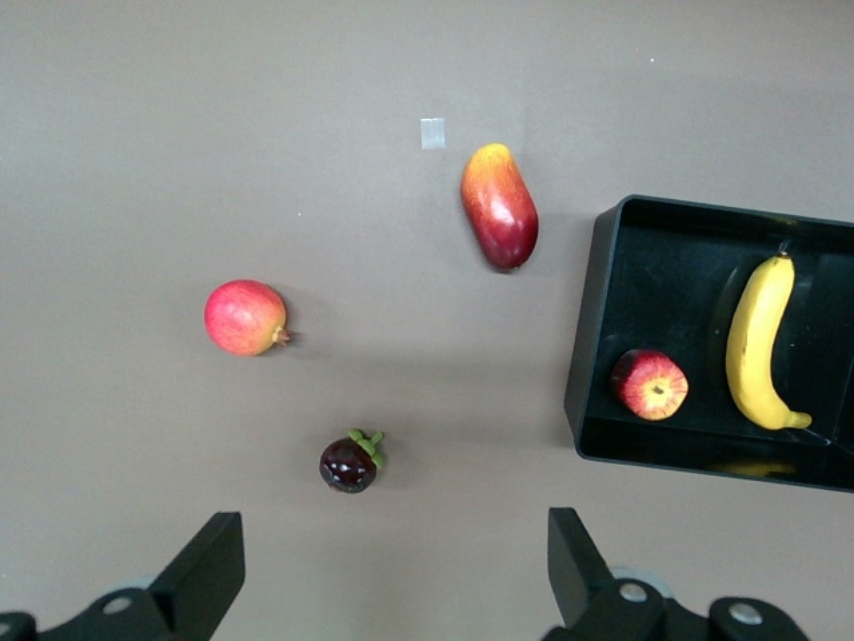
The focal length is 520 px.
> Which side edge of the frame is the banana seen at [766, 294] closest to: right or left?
right
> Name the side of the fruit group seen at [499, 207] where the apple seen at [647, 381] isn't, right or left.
left
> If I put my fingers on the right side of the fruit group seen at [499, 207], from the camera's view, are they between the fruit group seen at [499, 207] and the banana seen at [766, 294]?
yes
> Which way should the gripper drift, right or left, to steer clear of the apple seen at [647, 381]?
left
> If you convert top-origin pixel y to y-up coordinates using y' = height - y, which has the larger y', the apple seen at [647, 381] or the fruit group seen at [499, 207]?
the fruit group
